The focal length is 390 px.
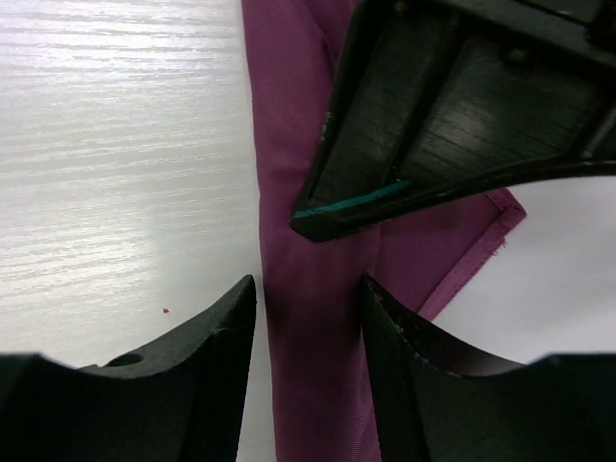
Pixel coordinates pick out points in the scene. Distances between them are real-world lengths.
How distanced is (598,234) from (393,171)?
0.149 m

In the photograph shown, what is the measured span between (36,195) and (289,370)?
0.368 feet

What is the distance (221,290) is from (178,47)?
0.298 ft

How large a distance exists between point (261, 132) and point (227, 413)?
0.314ft

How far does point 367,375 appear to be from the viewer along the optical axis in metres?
0.171

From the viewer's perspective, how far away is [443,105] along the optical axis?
0.102m

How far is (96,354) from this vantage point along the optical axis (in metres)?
0.147

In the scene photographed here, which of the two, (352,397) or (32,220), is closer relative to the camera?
(32,220)

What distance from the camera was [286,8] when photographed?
0.141 m

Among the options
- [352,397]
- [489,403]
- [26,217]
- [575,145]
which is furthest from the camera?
[352,397]

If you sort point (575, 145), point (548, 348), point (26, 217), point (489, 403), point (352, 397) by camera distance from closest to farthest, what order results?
point (489, 403)
point (575, 145)
point (26, 217)
point (352, 397)
point (548, 348)

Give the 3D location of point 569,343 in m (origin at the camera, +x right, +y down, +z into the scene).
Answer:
(0.136, 0.059, 0.202)

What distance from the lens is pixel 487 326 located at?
0.188 metres

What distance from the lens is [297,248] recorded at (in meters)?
0.150

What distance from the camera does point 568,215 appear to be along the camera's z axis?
7.46 inches

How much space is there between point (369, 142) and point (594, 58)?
5.5cm

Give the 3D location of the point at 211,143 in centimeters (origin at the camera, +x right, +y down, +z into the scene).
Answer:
(-3.6, -3.3, 14.6)

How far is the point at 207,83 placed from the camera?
0.142 m

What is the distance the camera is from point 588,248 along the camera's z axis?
0.196 metres

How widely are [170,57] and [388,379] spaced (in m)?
0.126

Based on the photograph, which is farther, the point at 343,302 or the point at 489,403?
the point at 343,302

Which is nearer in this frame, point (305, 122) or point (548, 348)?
point (305, 122)

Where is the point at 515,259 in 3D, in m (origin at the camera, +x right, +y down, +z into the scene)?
(0.099, 0.014, 0.186)
